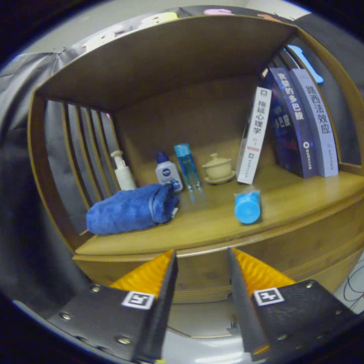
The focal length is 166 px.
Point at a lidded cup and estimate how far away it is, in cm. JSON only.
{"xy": [218, 168], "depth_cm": 40.7}
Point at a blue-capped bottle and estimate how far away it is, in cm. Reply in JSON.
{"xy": [247, 206], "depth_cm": 18.6}
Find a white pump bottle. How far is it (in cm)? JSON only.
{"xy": [123, 171], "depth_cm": 41.8}
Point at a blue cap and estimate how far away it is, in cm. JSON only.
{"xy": [163, 157], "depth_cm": 43.9}
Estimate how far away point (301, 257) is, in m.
0.18
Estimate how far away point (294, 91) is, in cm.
22.8
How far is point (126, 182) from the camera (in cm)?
42.3
